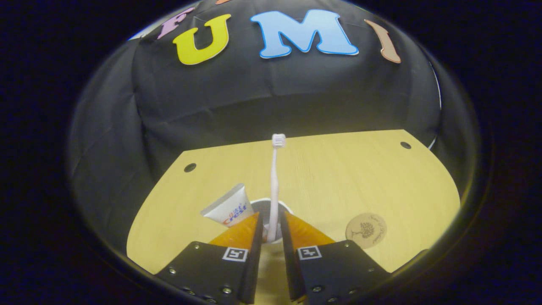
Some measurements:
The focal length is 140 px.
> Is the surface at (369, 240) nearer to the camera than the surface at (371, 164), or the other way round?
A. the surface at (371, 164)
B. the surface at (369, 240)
B
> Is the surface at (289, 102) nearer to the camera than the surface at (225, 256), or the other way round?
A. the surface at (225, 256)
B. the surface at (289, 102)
A
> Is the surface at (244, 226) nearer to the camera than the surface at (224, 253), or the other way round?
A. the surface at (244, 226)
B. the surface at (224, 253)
B
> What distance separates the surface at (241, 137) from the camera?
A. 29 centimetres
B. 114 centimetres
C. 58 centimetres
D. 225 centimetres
C
